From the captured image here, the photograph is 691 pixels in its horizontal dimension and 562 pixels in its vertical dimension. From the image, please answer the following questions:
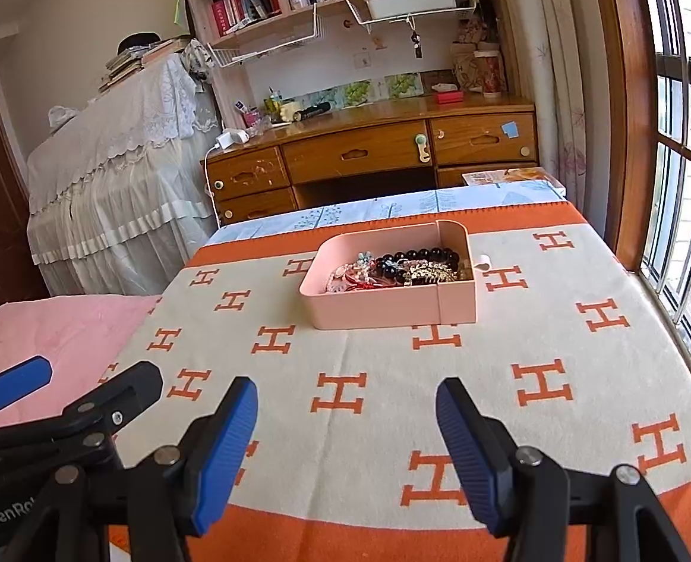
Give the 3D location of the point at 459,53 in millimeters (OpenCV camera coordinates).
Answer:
(455, -915, 1200)

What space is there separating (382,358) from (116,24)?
7.028 feet

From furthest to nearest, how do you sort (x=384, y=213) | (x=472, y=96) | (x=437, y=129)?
(x=472, y=96) → (x=437, y=129) → (x=384, y=213)

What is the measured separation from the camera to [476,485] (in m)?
0.07

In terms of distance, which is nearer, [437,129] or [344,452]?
[344,452]

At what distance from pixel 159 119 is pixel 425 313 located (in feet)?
4.67

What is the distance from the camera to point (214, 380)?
357mm

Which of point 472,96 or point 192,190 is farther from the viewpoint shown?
point 192,190

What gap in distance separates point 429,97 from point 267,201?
75.7 centimetres

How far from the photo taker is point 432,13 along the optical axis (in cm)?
97.9

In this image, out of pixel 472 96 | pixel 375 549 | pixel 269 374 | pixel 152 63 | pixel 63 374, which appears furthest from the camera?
pixel 152 63

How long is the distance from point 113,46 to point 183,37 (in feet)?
2.00

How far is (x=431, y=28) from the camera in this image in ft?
4.07

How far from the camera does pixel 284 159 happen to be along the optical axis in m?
1.20

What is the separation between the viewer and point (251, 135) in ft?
4.28

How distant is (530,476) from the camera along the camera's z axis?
6.6cm

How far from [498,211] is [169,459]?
54.1 centimetres

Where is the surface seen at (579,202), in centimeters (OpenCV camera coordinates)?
(75.1, -25.6, 97.7)

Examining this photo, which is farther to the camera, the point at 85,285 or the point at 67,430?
the point at 85,285

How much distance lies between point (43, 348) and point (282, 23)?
4.783 feet

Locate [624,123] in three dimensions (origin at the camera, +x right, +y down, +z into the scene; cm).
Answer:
(66.6, -38.0, 61.7)

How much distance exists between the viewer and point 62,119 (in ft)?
4.81

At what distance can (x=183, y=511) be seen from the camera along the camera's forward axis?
0.197ft
